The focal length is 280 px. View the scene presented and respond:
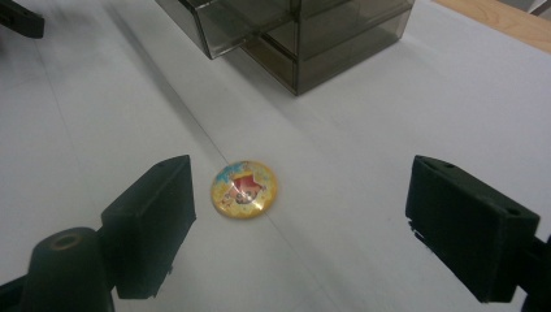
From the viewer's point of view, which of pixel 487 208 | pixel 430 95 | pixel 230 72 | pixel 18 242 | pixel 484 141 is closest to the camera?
pixel 487 208

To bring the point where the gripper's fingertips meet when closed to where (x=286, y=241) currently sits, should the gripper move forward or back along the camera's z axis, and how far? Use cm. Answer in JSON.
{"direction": "forward", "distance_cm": 6.0}

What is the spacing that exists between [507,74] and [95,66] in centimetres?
38.5

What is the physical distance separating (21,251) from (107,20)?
27.0cm

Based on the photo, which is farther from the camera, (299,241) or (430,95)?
(430,95)

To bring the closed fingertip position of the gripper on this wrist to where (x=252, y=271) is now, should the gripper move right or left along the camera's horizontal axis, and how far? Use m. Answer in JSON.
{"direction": "left", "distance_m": 0.022}

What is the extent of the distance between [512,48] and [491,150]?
5.24 inches

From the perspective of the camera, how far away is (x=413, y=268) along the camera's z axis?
0.526 feet

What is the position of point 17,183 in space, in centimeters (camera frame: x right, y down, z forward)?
(-18.8, 2.1, 20.5)

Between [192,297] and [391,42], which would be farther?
[391,42]

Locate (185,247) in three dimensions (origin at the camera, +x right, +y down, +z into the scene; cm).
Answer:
(-5.5, 5.6, 17.3)

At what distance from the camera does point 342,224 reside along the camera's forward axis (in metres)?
0.177

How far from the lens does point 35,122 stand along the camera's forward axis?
0.239 meters

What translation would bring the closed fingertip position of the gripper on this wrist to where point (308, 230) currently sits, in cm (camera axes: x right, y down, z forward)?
(1.2, 4.0, 6.3)

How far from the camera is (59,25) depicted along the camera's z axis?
32.5 centimetres

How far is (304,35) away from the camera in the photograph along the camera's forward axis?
0.195m

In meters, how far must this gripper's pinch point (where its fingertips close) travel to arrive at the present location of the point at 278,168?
0.090

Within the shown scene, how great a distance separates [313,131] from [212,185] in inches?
3.39

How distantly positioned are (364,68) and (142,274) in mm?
248

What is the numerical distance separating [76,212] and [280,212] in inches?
5.43

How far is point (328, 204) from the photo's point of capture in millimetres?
185

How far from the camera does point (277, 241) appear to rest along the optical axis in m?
0.172

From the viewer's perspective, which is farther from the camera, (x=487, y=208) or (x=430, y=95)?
(x=430, y=95)

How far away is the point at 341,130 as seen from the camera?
21.9 cm

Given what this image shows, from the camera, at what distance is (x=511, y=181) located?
0.615 feet

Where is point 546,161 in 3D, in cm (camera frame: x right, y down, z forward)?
(18.8, 0.4, 19.5)

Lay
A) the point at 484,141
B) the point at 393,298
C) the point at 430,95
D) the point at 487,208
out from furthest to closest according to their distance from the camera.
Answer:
the point at 430,95 > the point at 484,141 > the point at 393,298 > the point at 487,208
